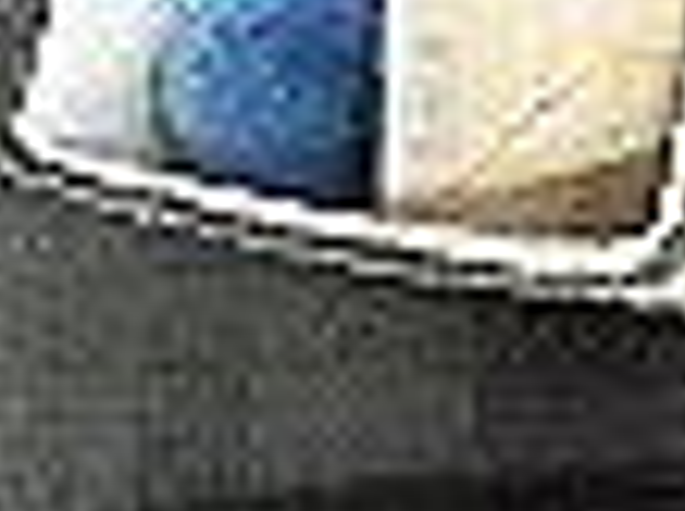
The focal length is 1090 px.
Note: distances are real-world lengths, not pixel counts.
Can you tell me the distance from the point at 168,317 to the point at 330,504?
18.0 centimetres

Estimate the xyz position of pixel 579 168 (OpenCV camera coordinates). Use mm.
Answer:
(106, -39, 476)

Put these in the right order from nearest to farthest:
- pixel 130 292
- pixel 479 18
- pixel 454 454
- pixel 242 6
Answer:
1. pixel 479 18
2. pixel 242 6
3. pixel 454 454
4. pixel 130 292

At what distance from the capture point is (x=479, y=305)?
2.096 ft

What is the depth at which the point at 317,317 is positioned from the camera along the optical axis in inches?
27.56

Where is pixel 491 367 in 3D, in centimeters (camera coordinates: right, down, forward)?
(8.8, 6.5, 62.8)

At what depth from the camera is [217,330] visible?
743 millimetres

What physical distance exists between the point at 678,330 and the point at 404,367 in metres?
0.17

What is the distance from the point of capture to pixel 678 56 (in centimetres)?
45.3

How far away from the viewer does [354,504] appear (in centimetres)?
66.7

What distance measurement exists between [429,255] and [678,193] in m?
0.12

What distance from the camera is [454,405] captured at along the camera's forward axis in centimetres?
63.9

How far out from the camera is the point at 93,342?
0.80m

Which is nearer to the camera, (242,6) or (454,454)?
(242,6)

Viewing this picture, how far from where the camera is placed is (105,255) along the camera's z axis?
0.81 m

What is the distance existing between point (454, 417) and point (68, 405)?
308 millimetres

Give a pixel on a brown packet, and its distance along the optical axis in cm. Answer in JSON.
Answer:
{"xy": [516, 43], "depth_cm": 46.8}

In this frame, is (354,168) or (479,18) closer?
(479,18)
